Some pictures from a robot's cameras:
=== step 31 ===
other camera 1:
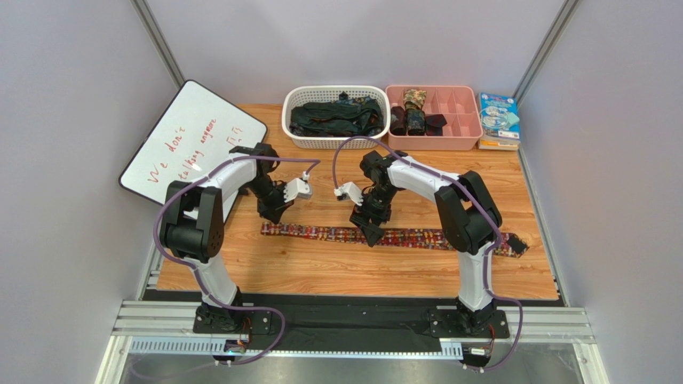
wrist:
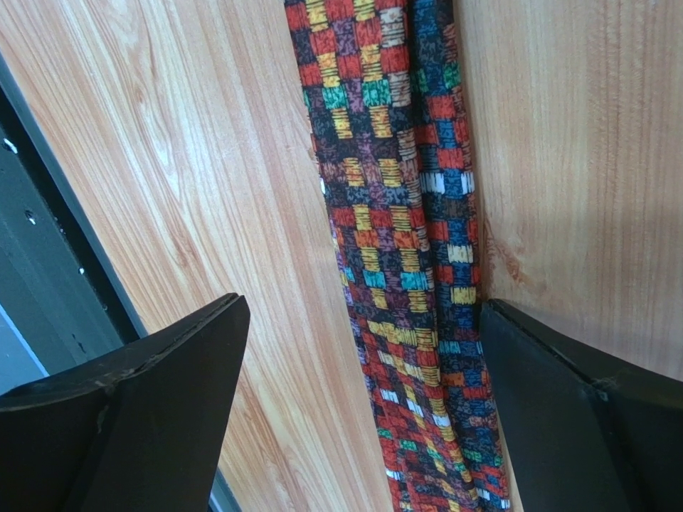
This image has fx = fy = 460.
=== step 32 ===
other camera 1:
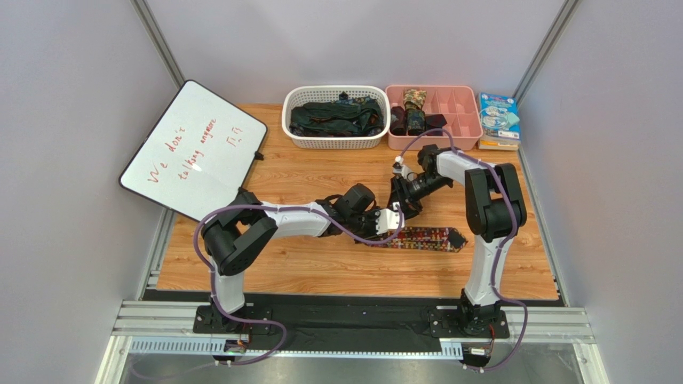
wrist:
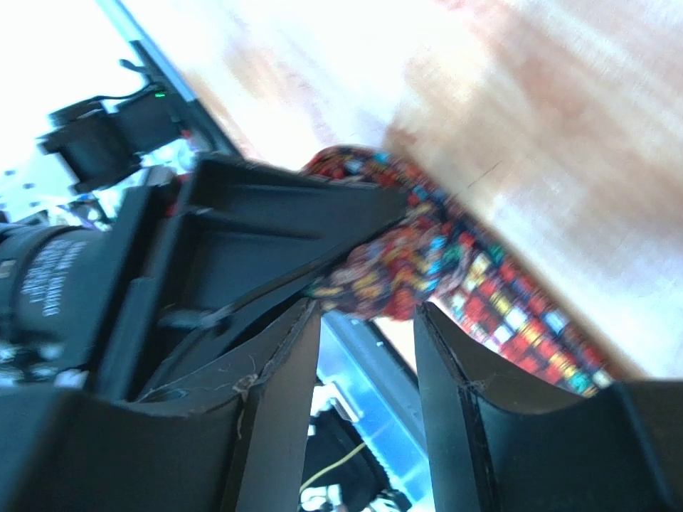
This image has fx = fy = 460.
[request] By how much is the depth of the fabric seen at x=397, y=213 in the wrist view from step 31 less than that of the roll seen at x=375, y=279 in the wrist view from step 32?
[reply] 0.032 m.
